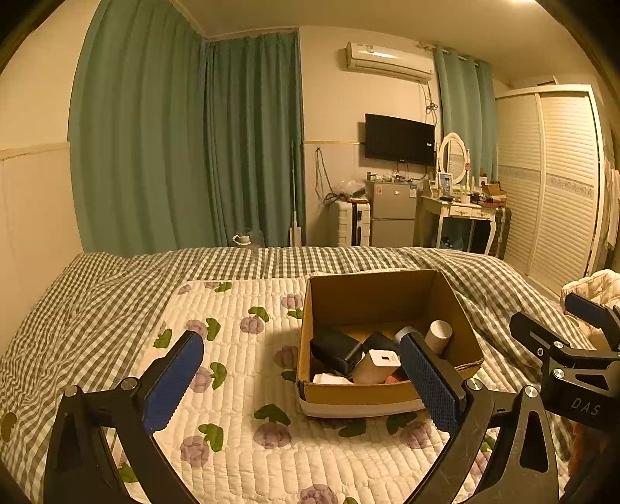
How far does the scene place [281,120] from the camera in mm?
1899

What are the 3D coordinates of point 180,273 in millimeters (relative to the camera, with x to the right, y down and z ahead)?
(-289, 18, 524)

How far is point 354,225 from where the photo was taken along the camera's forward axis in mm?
1816

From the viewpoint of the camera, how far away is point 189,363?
3.38 inches

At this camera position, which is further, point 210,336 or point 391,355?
point 210,336

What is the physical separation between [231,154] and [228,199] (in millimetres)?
441

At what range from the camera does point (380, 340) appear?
0.34 meters

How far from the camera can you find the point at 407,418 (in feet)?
0.81

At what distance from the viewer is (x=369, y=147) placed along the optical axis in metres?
1.91

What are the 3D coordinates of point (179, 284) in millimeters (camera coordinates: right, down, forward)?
(-265, 42, 473)

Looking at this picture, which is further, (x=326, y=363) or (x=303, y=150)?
(x=303, y=150)

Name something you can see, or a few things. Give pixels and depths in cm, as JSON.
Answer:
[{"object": "open cardboard box", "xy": [382, 392], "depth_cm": 20.5}, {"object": "white charger block", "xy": [378, 365], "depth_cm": 26.9}, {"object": "floral mat", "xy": [240, 388], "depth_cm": 29.5}, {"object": "white cup", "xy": [439, 334], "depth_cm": 27.5}]

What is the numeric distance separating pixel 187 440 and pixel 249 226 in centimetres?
218.5

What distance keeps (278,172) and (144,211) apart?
133.3 centimetres

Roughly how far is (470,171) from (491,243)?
0.78 metres

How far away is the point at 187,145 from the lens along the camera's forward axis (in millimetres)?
1570

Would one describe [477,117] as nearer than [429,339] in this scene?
No

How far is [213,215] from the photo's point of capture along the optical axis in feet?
7.11
